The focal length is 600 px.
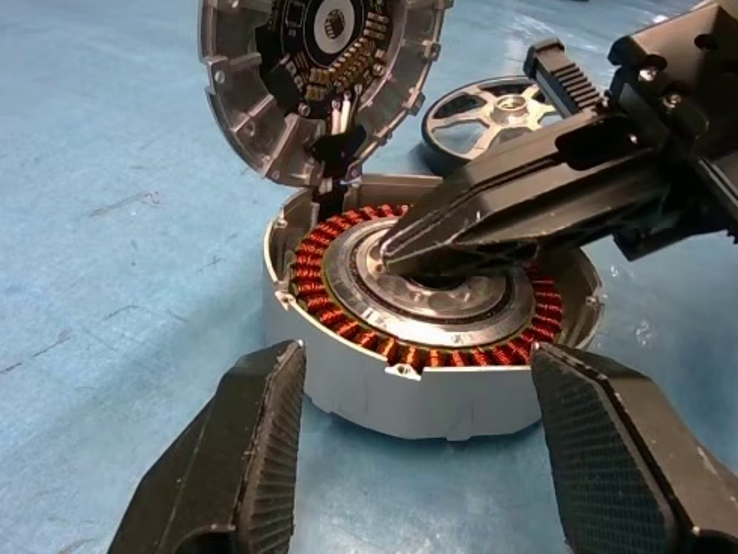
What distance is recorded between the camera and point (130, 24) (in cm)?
39.1

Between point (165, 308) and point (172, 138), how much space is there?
0.12m

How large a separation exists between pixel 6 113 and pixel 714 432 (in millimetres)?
308

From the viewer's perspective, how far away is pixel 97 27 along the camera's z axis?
1.246 ft

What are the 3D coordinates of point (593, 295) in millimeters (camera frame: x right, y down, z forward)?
(61, 5, 160)

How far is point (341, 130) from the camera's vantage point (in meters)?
0.18

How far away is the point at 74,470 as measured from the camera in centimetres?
13.2

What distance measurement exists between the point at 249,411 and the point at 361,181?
12.8cm

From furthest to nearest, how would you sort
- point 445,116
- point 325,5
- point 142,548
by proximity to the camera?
point 445,116 > point 325,5 > point 142,548

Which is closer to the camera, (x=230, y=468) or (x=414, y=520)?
(x=230, y=468)

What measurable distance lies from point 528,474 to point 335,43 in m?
0.13

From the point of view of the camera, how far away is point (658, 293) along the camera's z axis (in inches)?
8.72

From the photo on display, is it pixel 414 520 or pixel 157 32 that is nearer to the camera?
pixel 414 520

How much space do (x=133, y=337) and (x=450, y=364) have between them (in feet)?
0.30

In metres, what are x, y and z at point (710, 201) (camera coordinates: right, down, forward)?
(0.081, -0.018, 0.141)

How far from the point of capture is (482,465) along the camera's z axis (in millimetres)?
150

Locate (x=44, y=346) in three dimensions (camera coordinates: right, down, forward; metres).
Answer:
(-0.089, 0.019, 0.160)

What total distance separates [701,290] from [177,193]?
8.13 inches

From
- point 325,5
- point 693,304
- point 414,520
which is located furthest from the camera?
point 693,304

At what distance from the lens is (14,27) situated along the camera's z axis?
1.175ft

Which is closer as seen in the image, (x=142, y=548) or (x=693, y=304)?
(x=142, y=548)

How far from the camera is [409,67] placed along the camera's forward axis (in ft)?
0.64

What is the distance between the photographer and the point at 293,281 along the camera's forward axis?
0.16 m
